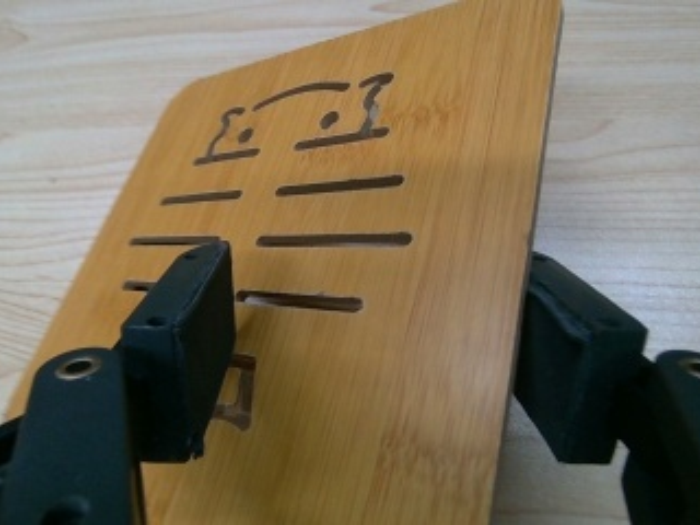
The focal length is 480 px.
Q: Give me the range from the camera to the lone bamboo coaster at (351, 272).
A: Approximately 9.3 cm.
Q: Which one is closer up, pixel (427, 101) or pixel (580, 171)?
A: Pixel (427, 101) is closer.
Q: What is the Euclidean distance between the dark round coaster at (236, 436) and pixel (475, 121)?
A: I can't spot any dark round coaster.
